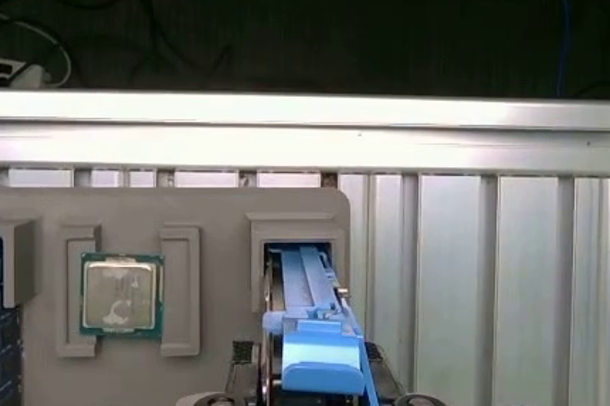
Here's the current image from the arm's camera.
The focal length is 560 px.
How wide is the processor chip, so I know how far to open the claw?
Around 3.5 centimetres.
